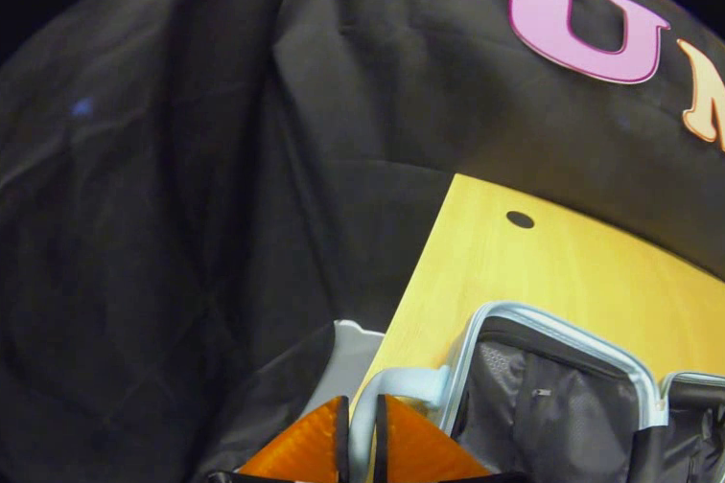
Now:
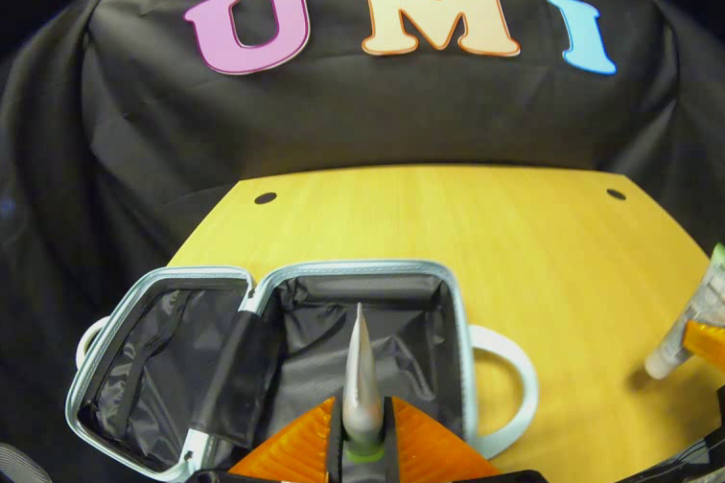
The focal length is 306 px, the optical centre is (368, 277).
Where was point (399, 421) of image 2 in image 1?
on the gripper
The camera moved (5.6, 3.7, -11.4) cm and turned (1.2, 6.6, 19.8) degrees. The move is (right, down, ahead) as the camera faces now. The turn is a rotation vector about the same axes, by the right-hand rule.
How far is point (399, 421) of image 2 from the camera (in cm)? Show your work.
Same point in image 1: it moves with the camera, so can't triangulate
Estimated depth ≈ 11.5 cm
